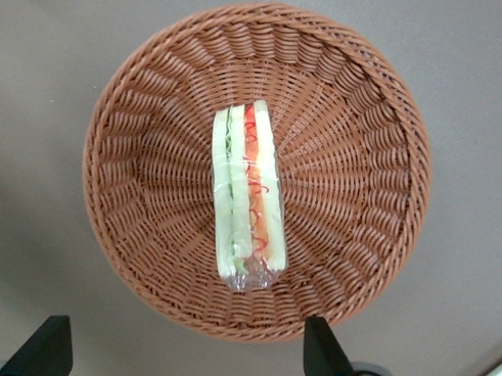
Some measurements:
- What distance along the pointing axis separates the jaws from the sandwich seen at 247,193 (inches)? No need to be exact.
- 5in
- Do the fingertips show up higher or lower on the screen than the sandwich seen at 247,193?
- lower
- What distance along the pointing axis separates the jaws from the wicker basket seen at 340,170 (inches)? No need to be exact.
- 8in
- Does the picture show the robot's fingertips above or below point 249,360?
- above
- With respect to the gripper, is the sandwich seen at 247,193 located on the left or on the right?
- right
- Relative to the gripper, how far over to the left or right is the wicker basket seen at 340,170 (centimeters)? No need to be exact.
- right by 12cm
